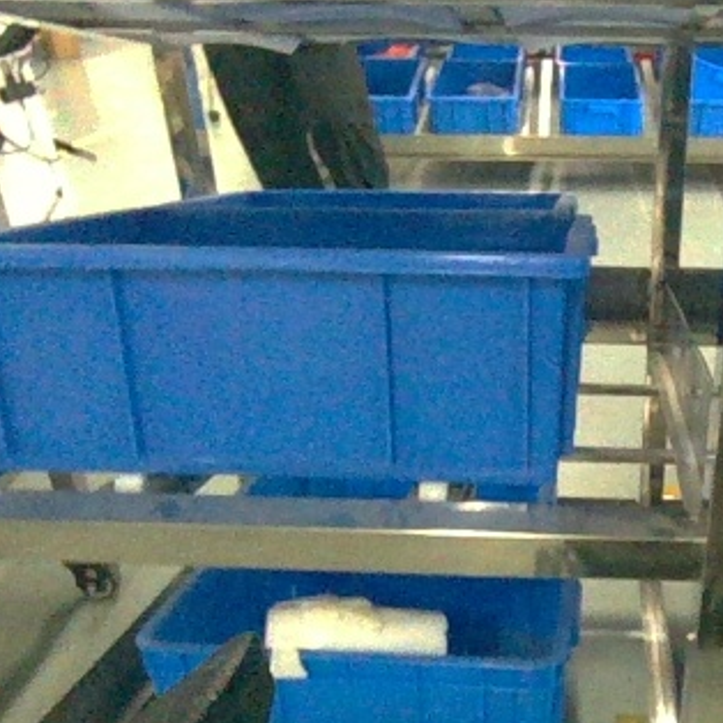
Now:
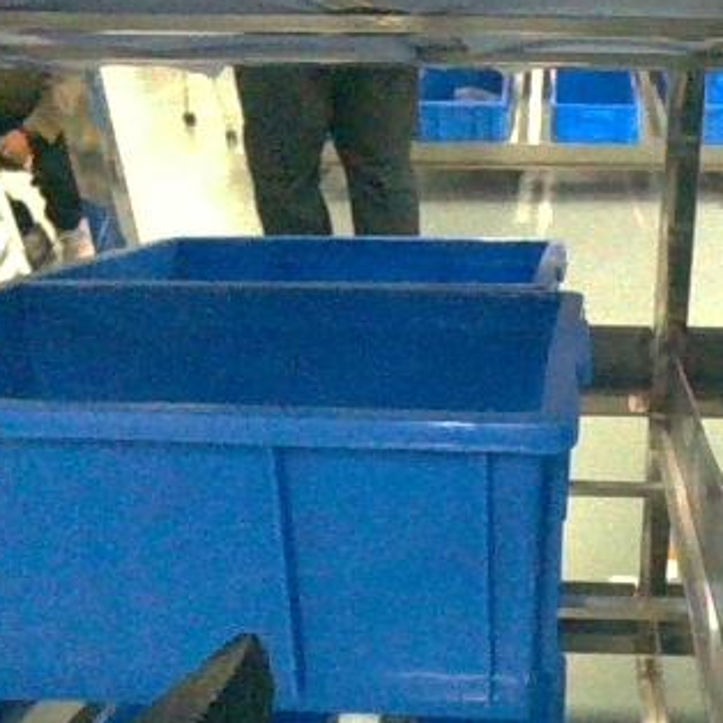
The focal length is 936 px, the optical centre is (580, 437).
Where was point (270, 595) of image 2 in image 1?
[375, 387]
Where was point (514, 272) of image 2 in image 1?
[535, 206]
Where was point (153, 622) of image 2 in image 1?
[291, 410]
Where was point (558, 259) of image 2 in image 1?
[571, 202]
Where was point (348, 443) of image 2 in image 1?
[436, 270]
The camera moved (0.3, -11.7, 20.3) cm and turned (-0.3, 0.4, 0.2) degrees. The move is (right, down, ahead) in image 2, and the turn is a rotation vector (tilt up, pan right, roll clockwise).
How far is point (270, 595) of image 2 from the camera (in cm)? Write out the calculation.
Match in image 1: (375, 387)
Lens distortion: small
Without the rotation = (375, 387) rotated by (0.3, -0.4, -0.2) degrees = (368, 383)
Parallax in y = 383 − 595 = -212 px
Pixels from centre = 383 − 437 = -54 px
Depth = (focal length × move down − pixels from centre × move ahead) ÷ parallax = (936 × (-11.7) − (-54) × 20.3) ÷ (-212) = (-10951.2 − (-1096.2)) ÷ (-212) = -9855 ÷ (-212) = 46.5 cm
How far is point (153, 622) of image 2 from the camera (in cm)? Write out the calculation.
Match in image 1: (291, 410)
Lens distortion: small
Without the rotation = (291, 410) rotated by (0.3, -0.4, -0.2) degrees = (284, 406)
Parallax in y = 406 − 622 = -216 px
Pixels from centre = 406 − 437 = -31 px
Depth = (focal length × move down − pixels from centre × move ahead) ÷ parallax = (936 × (-11.7) − (-31) × 20.3) ÷ (-216) = (-10951.2 − (-629.3)) ÷ (-216) = -10321.9 ÷ (-216) = 47.8 cm
